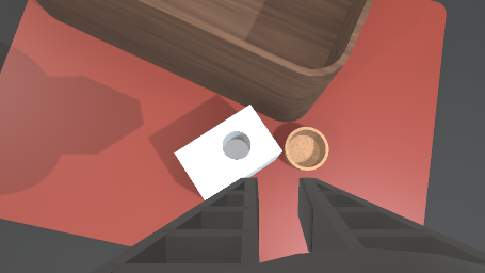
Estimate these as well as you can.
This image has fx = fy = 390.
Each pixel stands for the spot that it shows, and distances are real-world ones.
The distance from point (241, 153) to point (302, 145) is 5cm.
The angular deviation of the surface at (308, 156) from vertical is 90 deg.
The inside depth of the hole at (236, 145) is 3cm.
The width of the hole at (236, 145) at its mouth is 2cm.
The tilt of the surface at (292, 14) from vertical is 90 deg.
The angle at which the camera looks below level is 79 deg.
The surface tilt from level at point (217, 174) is 0 deg.
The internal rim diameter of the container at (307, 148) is 3cm.
